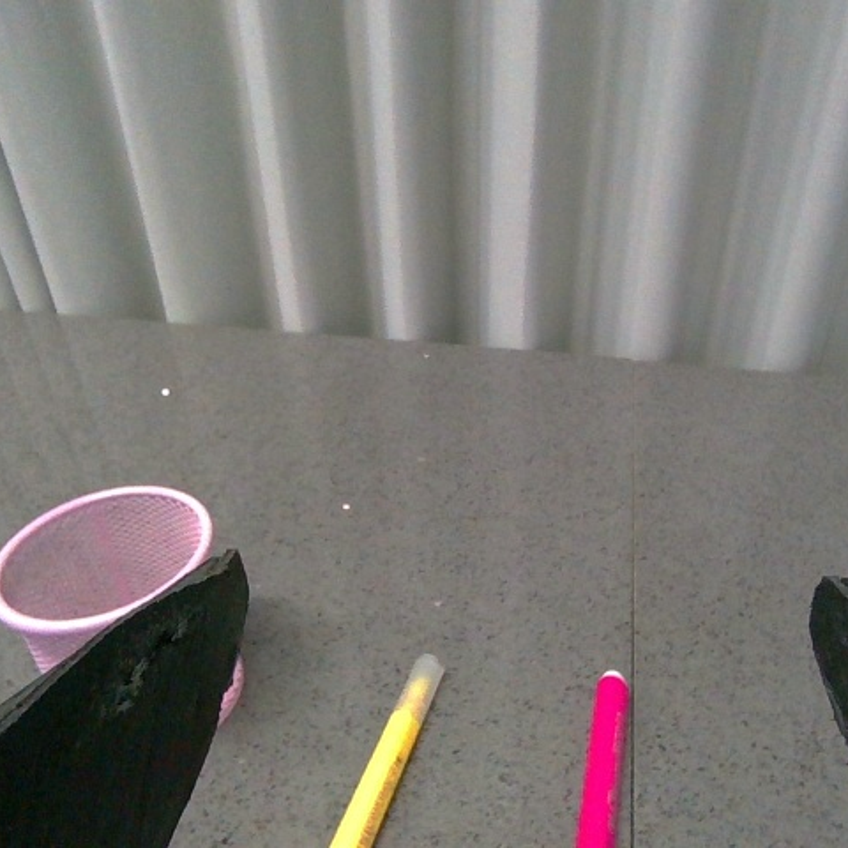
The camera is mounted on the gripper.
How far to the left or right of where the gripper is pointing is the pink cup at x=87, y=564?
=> Left: 19.1 cm.
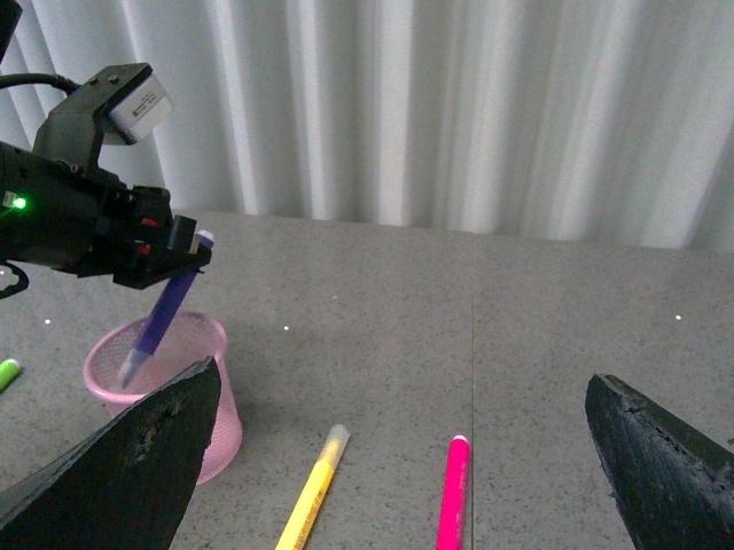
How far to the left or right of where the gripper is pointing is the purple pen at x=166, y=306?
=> Left: 14.2 cm.
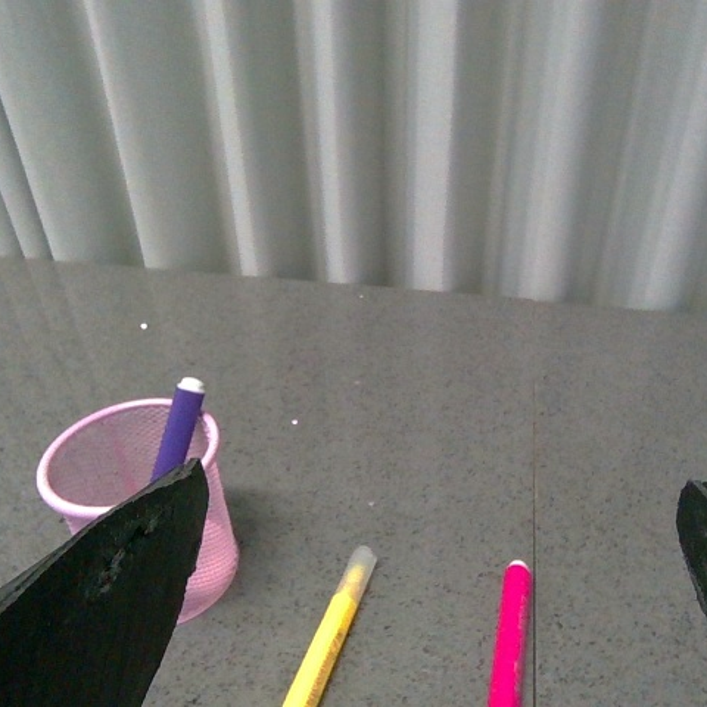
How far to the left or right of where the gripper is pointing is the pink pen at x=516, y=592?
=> Right: 5.9 cm.
